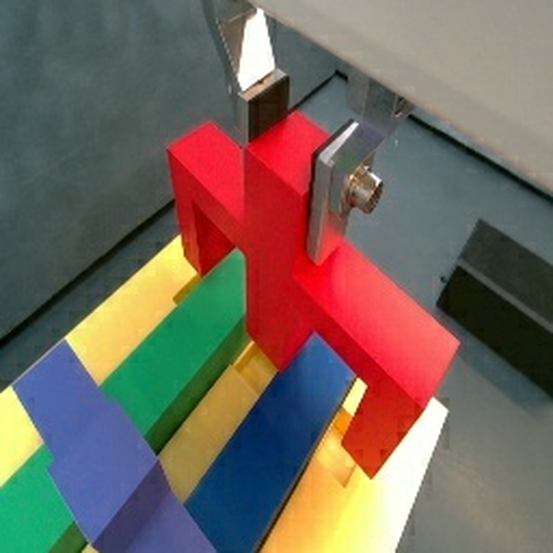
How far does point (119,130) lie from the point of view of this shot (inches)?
13.7 inches.
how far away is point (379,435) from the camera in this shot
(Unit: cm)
14.7 centimetres.
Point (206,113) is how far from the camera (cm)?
41.1 centimetres.
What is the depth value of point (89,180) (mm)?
330 millimetres.
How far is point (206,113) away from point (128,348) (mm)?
257 millimetres.
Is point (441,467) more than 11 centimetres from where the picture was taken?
Yes.
